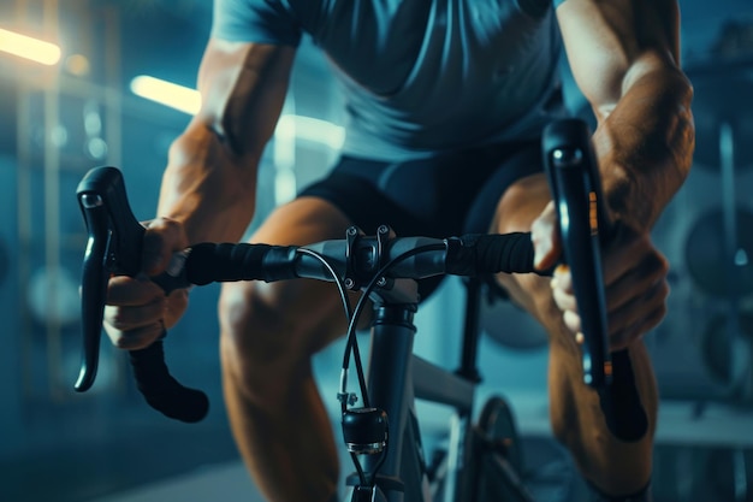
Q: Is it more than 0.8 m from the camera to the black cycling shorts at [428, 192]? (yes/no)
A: Yes.
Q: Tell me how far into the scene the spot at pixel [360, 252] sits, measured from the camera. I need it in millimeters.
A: ~907 mm.
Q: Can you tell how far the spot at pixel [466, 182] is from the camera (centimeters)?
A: ~139 cm.
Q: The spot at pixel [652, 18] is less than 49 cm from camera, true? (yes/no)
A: No.
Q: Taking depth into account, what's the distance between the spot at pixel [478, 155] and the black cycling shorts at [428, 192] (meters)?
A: ~0.07 m.
